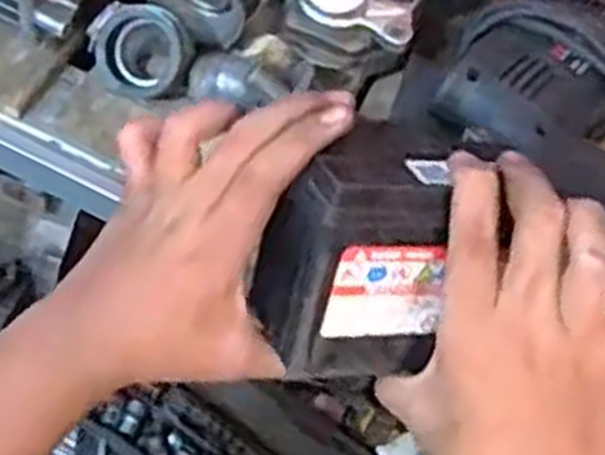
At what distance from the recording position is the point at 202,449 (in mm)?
1063

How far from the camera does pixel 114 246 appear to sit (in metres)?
0.50

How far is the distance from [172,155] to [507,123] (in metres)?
0.20

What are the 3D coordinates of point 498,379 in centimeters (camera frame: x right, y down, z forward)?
(8.1, 6.3, 44.1)

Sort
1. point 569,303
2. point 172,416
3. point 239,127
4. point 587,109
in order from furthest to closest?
point 172,416
point 587,109
point 239,127
point 569,303

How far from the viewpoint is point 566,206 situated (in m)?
0.44

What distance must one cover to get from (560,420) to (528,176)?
0.10 meters

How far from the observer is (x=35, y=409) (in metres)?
0.47

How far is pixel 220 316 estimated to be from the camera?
0.49m

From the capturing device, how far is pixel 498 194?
1.481ft

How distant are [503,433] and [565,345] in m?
0.04

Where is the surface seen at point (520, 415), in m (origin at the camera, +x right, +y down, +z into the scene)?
(0.089, 0.077, 0.436)

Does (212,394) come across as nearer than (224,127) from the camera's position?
No

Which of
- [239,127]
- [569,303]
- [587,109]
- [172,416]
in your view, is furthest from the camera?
[172,416]

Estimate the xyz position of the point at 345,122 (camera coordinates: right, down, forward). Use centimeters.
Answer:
(1.9, -4.6, 45.5)

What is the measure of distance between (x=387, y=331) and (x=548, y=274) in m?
0.09

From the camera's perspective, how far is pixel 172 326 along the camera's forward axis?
47.8 cm

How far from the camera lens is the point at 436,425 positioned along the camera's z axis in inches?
18.22

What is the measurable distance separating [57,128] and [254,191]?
0.20m

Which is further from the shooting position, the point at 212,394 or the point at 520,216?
the point at 212,394

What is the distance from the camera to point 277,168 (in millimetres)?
459

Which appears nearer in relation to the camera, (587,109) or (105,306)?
(105,306)
